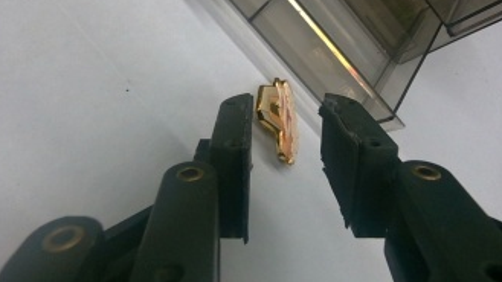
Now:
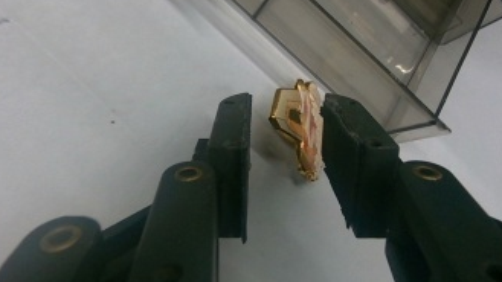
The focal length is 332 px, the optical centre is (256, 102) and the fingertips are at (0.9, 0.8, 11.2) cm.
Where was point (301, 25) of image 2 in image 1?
[290, 30]
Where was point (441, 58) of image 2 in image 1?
[398, 74]
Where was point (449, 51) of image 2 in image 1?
[404, 69]
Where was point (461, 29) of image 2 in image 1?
[415, 52]
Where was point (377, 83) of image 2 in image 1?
[349, 83]
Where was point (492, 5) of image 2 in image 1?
[439, 34]
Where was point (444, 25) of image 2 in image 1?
[402, 48]
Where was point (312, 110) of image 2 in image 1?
[287, 104]
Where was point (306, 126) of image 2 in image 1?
[283, 118]
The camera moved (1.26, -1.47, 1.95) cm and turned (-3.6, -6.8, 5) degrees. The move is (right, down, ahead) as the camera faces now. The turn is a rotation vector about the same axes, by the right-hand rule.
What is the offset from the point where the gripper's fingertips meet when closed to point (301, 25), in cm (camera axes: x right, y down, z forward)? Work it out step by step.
Same point in image 1: (290, 30)
Lens distortion: small
Corrected for the turn = (290, 30) rotated by (3.6, 6.8, -5) degrees = (324, 2)
Parallax in x = 324 - 301 = 23 px
Pixels from centre = 324 - 256 = 68 px
Depth = (focal length * move right - pixels from centre * move ahead) / parallax = (332 * 1.26 - 68 * 1.95) / 23 = (418.32 - 132.6) / 23 = 285.72 / 23 = 12.4 cm
Right of the camera = (x - centre x) * depth / focal length = (301 - 256) * 12.4 / 332 = 1.7 cm
Down from the camera = (y - centre y) * depth / focal length = (25 - 102) * 12.4 / 332 = -2.9 cm
Offset = (right, down, depth) - fingertips = (1.7, -2.9, 12.4) - (0.9, 0.8, 11.2) = (0.8, -3.7, 1.2) cm
Between the fingers? no
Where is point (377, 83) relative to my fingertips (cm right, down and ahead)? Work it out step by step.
Same point in image 1: (349, 83)
Lens distortion: small
Corrected for the turn = (349, 83) rotated by (3.6, 6.8, -5) degrees = (391, 51)
Parallax in y = 51 - 83 = -32 px
Pixels from centre = 51 - 102 = -51 px
Depth = (focal length * move down - pixels from centre * move ahead) / parallax = (332 * (-1.47) - (-51) * 1.95) / (-32) = (-488.04 - (-99.45)) / (-32) = -388.59 / (-32) = 12.1 cm
Right of the camera = (x - centre x) * depth / focal length = (377 - 256) * 12.1 / 332 = 4.4 cm
Down from the camera = (y - centre y) * depth / focal length = (83 - 102) * 12.1 / 332 = -0.7 cm
Offset = (right, down, depth) - fingertips = (4.4, -0.7, 12.1) - (0.9, 0.8, 11.2) = (3.5, -1.5, 0.9) cm
Between the fingers? maybe
